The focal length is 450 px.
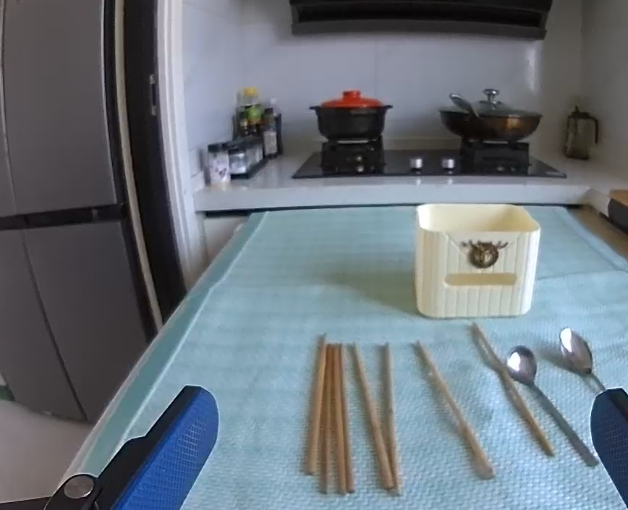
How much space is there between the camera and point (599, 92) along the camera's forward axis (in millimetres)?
1253

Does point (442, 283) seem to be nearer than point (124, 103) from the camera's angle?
Yes

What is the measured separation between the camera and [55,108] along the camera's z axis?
1044mm

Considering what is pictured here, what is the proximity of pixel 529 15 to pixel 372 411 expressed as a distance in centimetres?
145.2

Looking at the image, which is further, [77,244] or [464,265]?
[77,244]

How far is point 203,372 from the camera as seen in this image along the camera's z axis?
0.52 metres

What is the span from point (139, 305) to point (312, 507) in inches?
40.02

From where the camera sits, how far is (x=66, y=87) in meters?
1.02

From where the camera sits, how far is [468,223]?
25.72 inches

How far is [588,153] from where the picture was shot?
1358 millimetres

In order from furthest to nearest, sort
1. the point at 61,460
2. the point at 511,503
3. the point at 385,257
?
the point at 61,460, the point at 385,257, the point at 511,503

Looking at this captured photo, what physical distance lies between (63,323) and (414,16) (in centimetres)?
153.2

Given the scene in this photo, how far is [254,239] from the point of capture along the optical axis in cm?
95.3

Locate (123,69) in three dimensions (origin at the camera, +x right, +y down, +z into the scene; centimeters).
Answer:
(-49.0, -45.0, 97.1)

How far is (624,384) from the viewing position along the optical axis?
40.2 centimetres

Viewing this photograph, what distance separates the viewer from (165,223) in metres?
1.11

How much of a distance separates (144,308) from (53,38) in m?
0.81

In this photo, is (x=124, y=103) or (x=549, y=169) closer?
(x=124, y=103)

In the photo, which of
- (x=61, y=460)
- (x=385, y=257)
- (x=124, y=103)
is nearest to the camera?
(x=385, y=257)

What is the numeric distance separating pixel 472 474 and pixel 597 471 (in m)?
0.12

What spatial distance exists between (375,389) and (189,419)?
1.286 feet

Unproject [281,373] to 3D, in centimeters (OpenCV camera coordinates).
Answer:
(-4.1, 13.7, 51.1)

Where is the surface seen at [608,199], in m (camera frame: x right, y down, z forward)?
(0.691, -0.139, 0.889)
